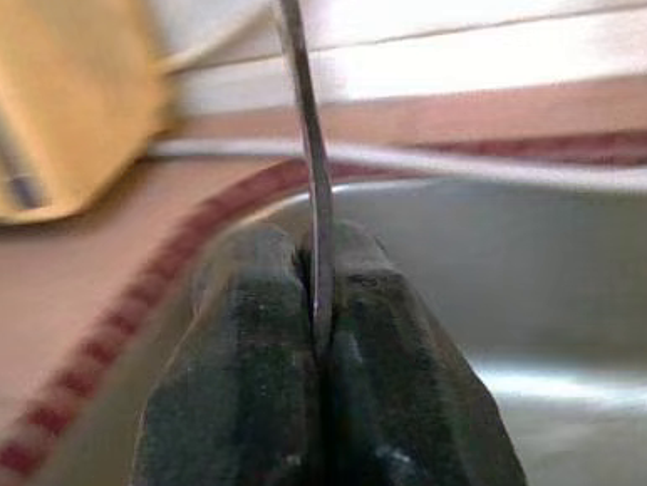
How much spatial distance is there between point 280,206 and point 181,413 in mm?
310

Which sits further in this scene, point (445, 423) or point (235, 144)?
point (235, 144)

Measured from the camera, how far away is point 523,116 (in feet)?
1.220

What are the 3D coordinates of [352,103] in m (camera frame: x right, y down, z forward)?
(0.017, -0.088, 0.424)

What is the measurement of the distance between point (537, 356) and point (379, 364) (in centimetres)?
33.8

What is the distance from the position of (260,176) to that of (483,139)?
12.2 cm

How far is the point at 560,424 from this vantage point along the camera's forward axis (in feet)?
1.247

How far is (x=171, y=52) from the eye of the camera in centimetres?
44.3

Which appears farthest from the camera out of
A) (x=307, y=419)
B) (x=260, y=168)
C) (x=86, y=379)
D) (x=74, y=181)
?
(x=260, y=168)

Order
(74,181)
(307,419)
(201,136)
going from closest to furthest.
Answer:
(307,419), (74,181), (201,136)

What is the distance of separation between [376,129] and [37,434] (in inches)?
9.73

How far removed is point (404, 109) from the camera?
40.9 centimetres

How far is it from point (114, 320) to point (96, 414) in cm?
4.5

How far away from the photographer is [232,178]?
1.282 feet

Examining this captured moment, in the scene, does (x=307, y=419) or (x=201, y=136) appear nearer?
(x=307, y=419)

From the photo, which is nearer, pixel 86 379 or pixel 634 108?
pixel 86 379

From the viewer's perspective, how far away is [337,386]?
6.5cm

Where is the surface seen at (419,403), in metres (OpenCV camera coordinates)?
(0.008, 0.014, 0.062)

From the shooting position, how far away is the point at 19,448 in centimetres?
24.9

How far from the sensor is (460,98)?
40.2 centimetres

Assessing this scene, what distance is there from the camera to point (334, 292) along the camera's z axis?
73mm

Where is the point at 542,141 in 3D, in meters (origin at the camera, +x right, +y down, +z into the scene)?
(0.108, -0.051, 0.345)

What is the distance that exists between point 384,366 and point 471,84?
35.7 centimetres
